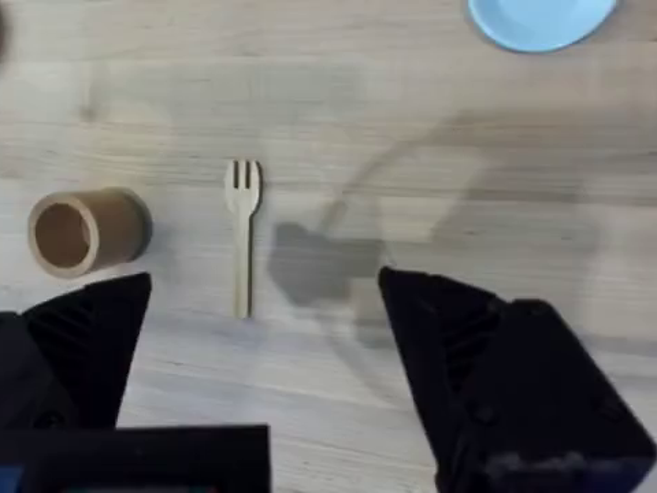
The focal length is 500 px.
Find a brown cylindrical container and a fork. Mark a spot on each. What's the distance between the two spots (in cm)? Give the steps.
Brown cylindrical container: pixel (88, 214), depth ≈ 33.4 cm
Fork: pixel (244, 170), depth ≈ 35.0 cm
Offset in the image plane ≈ 10.8 cm
Depth offset = 35.0 − 33.4 = 1.6 cm
Total distance = √(offset in the image plane² + depth offset²) = √(10.8² + 1.6²) = 10.9 cm
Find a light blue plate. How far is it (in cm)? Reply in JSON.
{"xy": [533, 26], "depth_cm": 28.5}
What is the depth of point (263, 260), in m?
0.357
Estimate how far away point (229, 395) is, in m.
0.380
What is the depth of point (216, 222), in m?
0.363
